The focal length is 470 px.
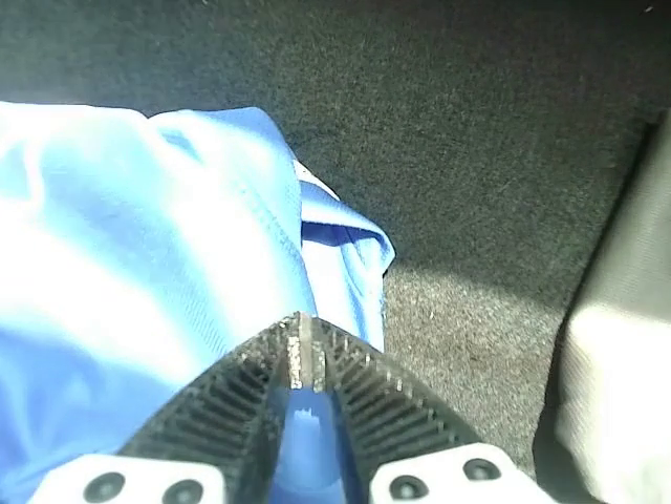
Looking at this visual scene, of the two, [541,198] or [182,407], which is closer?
[182,407]

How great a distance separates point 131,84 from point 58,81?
0.029 m

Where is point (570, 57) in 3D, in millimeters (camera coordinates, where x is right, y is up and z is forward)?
(100, 79, 199)

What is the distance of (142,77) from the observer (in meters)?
0.190

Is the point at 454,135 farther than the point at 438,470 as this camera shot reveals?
Yes

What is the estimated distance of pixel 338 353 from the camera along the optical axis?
4.56 inches

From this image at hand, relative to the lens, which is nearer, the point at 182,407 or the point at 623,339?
the point at 182,407

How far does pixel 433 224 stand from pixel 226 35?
113 mm

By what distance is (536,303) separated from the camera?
0.639ft

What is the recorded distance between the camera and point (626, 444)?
173 millimetres

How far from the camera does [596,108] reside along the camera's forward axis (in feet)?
0.653

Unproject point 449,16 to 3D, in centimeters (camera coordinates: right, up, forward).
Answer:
(4.9, 9.5, 19.7)

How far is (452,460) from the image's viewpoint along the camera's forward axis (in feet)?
0.257

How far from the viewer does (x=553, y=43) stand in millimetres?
199

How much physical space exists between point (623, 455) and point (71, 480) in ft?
0.594

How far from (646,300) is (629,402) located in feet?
0.133

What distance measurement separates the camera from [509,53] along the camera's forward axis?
0.198m

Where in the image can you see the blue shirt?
[136, 261]
